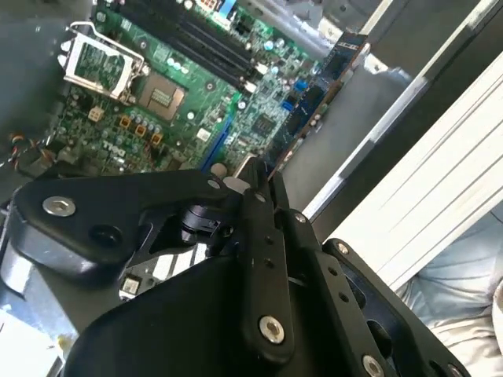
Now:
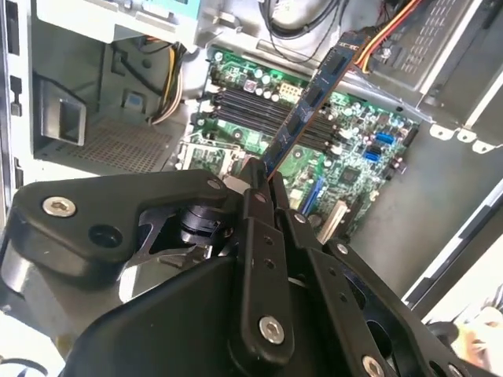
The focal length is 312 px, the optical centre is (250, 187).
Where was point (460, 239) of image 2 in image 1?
[341, 180]
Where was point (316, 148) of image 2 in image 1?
[229, 81]
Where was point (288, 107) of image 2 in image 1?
[203, 23]
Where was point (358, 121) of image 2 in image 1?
[280, 62]
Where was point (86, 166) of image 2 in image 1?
out of view
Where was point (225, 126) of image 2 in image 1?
[130, 30]
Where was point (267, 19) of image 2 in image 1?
out of view
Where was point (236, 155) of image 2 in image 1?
[139, 69]
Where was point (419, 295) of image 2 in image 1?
hidden
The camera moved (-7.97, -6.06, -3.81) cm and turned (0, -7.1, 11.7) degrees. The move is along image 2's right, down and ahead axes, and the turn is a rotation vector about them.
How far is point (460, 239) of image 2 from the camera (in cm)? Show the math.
Match in image 1: (341, 180)
Lens distortion: small
Without the rotation = (341, 180) rotated by (0, 7.1, -11.7) degrees = (381, 156)
Parallax in y = 156 - 239 = -83 px
Pixels from centre = 156 - 187 = -31 px
Depth = (focal length * move down - pixels from centre * move ahead) / parallax = (312 * (-6.06) - (-31) * (-3.81)) / (-83) = (-1890.72 - 118.11) / (-83) = -2008.83 / (-83) = 24.2 cm
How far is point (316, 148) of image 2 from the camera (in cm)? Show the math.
Match in image 1: (229, 81)
Lens distortion: small
Without the rotation = (229, 81) rotated by (0, 7.1, -11.7) degrees = (246, 84)
Parallax in x = 246 - 316 = -70 px
Pixels from centre = 246 - 250 = -4 px
Depth = (focal length * move right - pixels from centre * move ahead) / parallax = (312 * (-7.97) - (-4) * (-3.81)) / (-70) = (-2486.64 - 15.24) / (-70) = -2501.88 / (-70) = 35.7 cm
